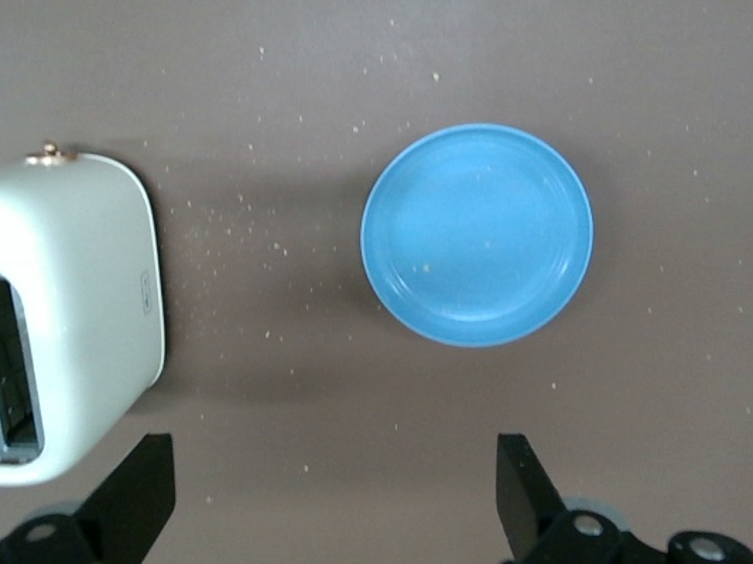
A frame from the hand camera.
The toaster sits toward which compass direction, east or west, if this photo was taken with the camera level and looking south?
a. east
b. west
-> a
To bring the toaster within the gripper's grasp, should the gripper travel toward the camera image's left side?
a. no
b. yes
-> b
